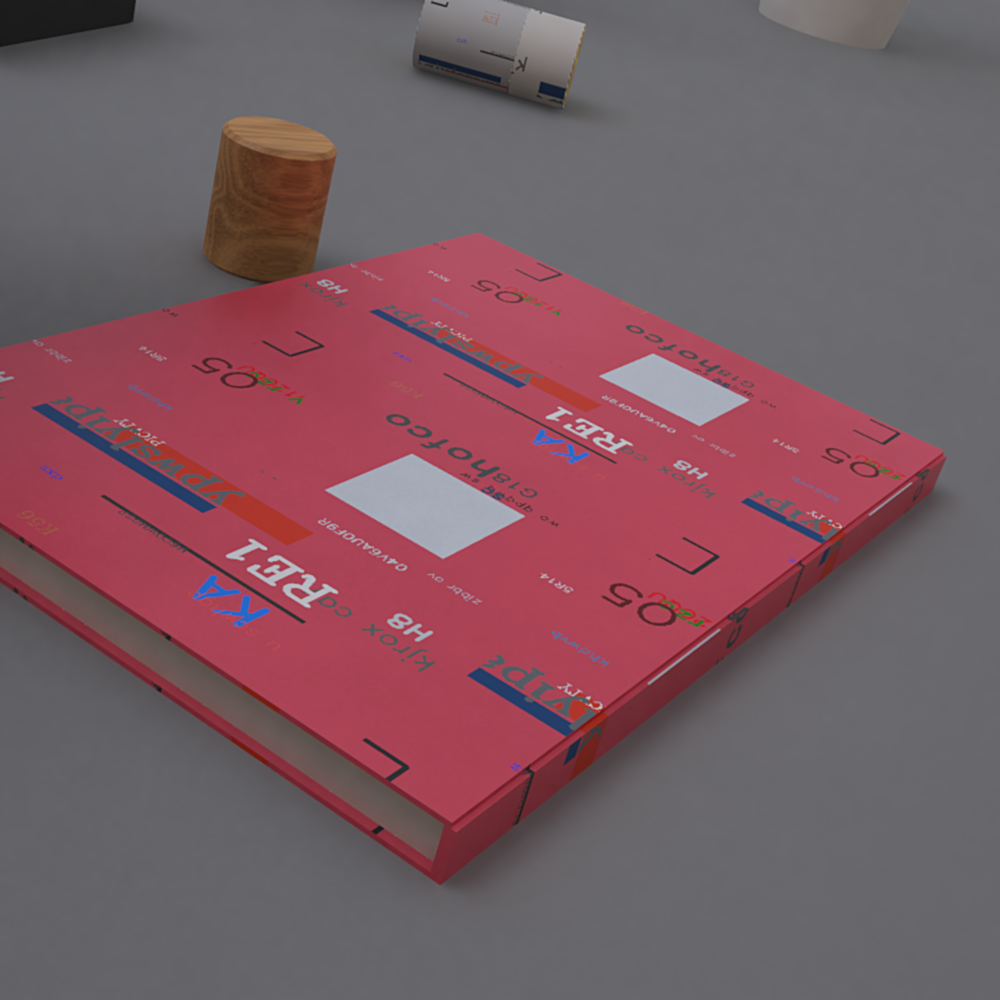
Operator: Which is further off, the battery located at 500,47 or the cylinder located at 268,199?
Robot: battery
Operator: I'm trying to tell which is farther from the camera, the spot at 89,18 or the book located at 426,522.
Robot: spot at 89,18
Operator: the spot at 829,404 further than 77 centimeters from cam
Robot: no
